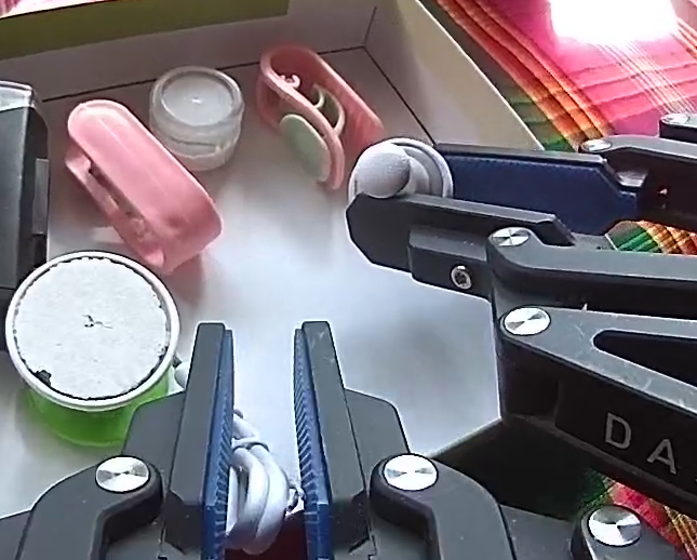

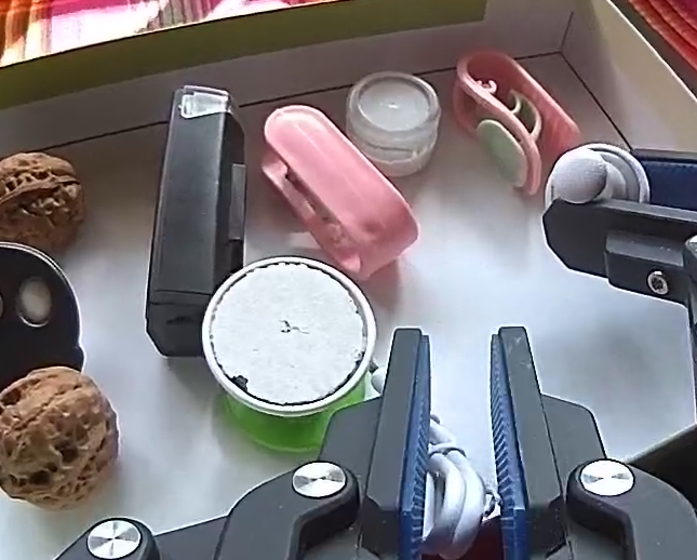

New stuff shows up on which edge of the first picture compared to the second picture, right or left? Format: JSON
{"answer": "right"}
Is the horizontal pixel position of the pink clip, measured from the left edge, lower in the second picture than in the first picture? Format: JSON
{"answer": "no"}
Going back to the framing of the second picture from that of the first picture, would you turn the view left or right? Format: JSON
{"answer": "left"}
